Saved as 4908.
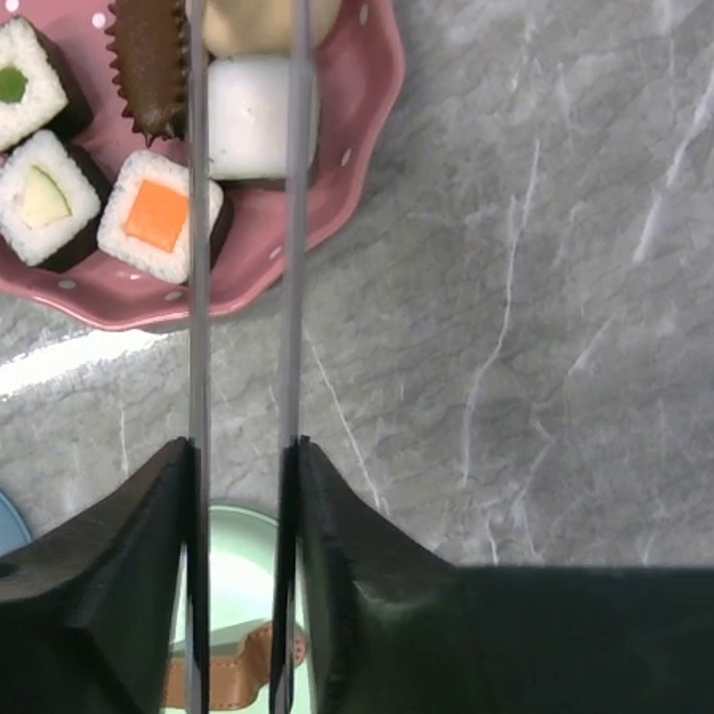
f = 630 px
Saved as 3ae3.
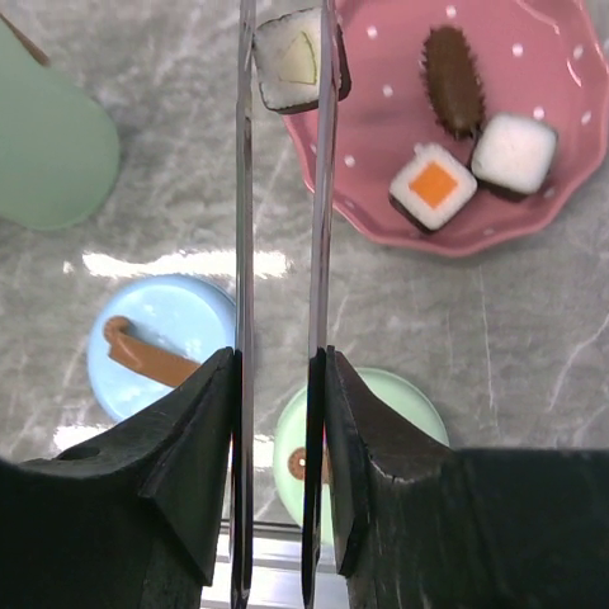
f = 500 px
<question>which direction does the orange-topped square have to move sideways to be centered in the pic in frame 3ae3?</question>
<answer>Left</answer>
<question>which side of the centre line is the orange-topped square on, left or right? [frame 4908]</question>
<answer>Left</answer>
